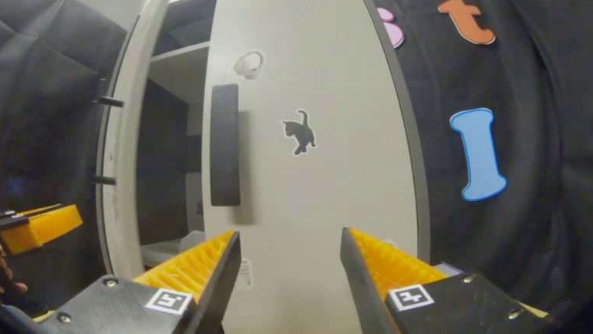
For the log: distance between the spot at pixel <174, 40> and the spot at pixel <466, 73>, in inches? approximately 35.4 inches
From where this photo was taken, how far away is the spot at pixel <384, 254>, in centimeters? approximately 11.8 centimeters
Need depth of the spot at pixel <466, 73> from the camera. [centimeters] approximately 59.7 centimeters
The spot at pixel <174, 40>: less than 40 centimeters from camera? no
